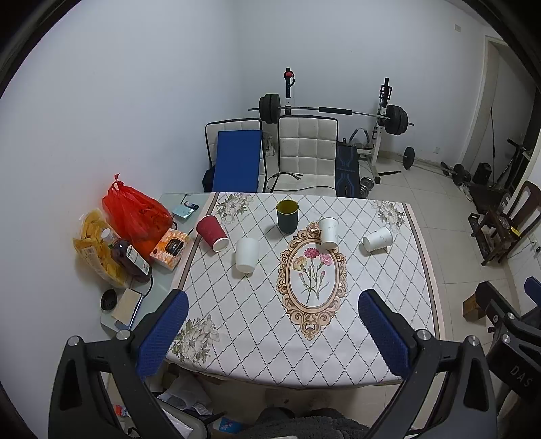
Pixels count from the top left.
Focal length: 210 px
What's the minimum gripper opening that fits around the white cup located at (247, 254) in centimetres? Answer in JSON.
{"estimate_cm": 7.3}
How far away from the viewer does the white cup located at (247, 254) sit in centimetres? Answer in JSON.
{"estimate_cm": 62.6}
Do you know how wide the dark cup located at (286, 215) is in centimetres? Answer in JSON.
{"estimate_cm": 6.8}
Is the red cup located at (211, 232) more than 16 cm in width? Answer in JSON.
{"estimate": false}
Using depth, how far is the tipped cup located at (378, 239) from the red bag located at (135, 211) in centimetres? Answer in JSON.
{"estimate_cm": 85.2}
